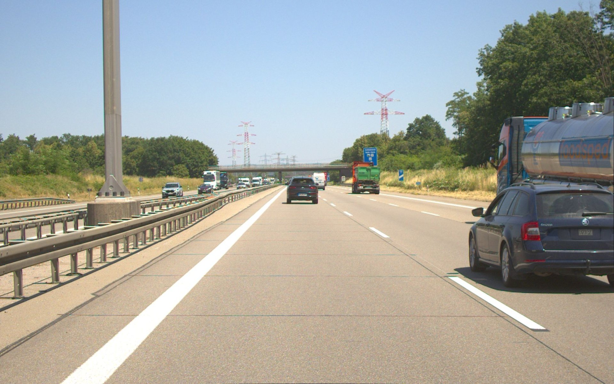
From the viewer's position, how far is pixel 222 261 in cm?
1991

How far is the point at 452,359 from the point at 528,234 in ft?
17.9

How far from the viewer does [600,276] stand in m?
13.0

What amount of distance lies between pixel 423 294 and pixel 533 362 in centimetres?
545

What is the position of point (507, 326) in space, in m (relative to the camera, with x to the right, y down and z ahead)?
(2.13, 1.44, 11.52)

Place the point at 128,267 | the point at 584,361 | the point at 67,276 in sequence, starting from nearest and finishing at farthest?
the point at 584,361 < the point at 67,276 < the point at 128,267

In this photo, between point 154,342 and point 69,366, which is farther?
point 154,342

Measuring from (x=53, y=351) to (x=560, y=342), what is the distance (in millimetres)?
4689

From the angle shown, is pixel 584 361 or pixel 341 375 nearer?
pixel 341 375

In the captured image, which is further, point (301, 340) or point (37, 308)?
point (37, 308)

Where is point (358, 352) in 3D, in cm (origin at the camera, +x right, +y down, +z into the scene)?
(47, 144, 969)

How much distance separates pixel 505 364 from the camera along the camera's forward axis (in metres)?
9.09

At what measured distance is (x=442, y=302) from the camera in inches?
535

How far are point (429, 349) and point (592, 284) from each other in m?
4.09

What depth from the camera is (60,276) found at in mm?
16951

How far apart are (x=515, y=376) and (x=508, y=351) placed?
49.2 inches

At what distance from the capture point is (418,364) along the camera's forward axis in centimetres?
903

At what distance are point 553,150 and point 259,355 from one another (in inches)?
967

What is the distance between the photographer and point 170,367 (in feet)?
29.0

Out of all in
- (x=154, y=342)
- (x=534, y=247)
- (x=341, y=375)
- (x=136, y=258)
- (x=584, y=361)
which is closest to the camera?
(x=341, y=375)

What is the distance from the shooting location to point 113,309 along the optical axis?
12.6 metres

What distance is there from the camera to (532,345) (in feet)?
33.2

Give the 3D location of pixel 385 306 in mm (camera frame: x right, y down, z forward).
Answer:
(962, 1406, 13127)
